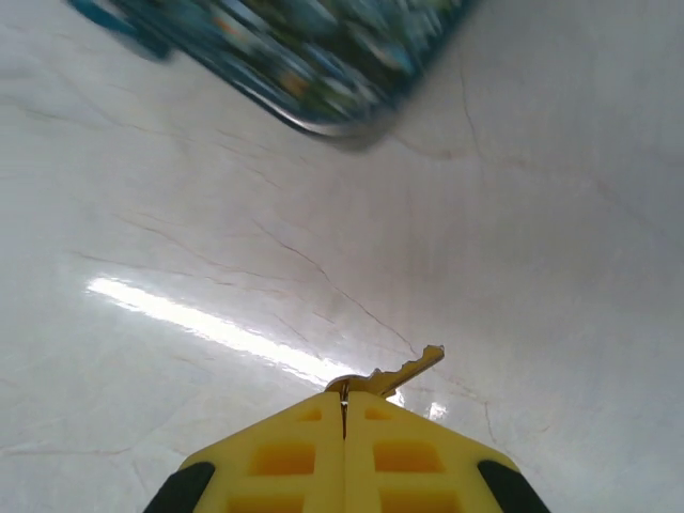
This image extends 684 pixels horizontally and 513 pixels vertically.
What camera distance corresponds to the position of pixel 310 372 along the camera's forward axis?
15.5 cm

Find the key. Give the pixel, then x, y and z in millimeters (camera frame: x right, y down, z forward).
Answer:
(401,374), at (23, 42, 152)

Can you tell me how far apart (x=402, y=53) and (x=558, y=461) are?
0.505ft

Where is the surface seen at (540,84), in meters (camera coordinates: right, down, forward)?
(0.064, -0.055, 0.131)

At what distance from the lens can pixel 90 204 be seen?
0.150m

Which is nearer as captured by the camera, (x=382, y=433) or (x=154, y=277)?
(x=382, y=433)

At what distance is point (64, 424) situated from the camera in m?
0.167

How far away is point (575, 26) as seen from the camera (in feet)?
0.419

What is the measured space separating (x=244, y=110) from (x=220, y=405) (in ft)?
0.356

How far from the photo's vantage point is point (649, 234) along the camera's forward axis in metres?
0.137

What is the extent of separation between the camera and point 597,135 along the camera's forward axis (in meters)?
0.133

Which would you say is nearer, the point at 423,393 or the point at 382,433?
the point at 382,433

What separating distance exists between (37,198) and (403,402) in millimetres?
153

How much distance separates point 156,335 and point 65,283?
3.9cm

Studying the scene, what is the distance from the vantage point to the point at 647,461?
0.151 m

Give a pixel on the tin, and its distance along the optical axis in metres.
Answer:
(299, 52), 0.135 metres

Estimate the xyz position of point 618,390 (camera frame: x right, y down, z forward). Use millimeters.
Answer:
(99, 47, 147)

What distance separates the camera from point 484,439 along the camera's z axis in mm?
154

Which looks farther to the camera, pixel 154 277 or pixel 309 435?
pixel 154 277
